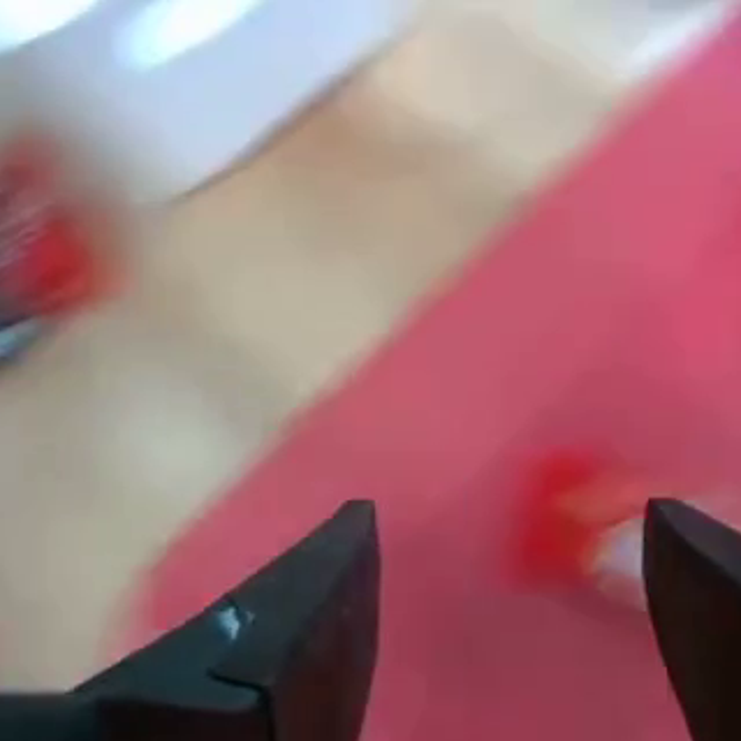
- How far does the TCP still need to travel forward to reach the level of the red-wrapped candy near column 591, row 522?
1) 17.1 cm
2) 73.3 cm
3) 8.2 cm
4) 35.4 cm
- 3) 8.2 cm
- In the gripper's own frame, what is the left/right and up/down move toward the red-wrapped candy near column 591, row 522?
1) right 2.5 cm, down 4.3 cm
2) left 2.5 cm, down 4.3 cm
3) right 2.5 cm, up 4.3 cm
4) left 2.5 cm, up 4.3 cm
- 1) right 2.5 cm, down 4.3 cm
